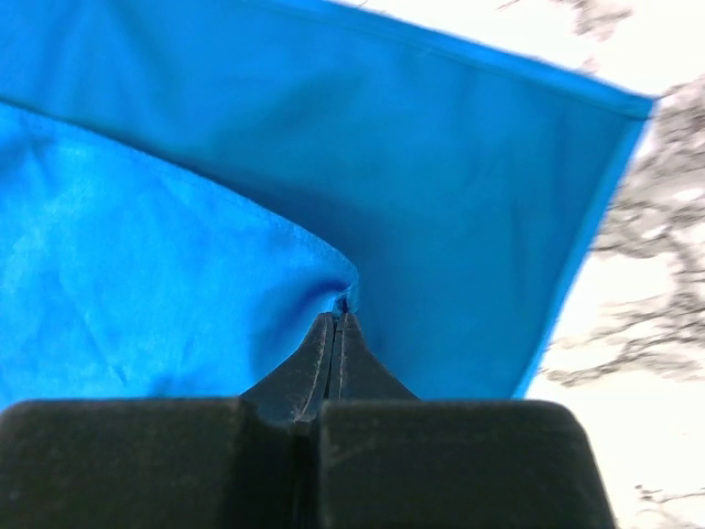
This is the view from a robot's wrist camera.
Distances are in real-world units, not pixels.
### Any idea how far pixel (365, 189) is from pixel (264, 45)?
about 7.4 cm

### Any idea how far pixel (128, 25) is from pixel (594, 207)?
about 22.2 cm

### Any idea how far pixel (45, 269) is from pixel (225, 352)?
about 10.1 cm

### Depth to pixel (128, 25), please.
about 18.2 cm

### what is distance of pixel (264, 45) to the camera
about 18.3 cm

